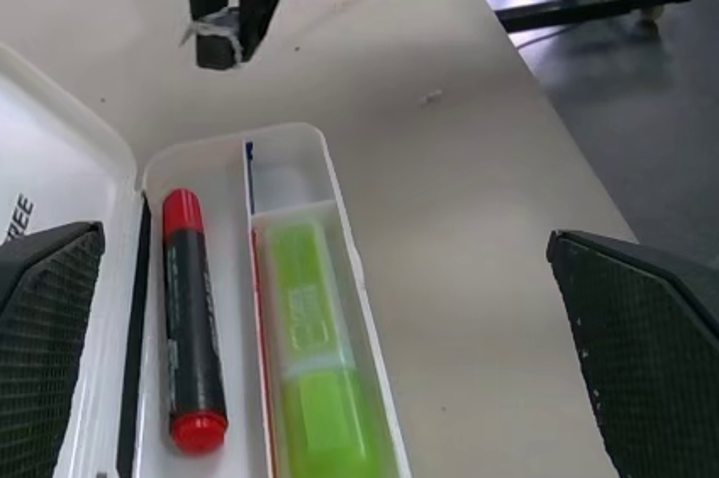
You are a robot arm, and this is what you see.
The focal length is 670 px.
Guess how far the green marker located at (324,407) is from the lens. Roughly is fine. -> About 21 cm from the camera.
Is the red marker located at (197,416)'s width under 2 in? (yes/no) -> yes
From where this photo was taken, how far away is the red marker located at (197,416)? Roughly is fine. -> Around 21 cm.
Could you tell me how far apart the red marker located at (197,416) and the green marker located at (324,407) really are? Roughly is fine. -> 4 cm
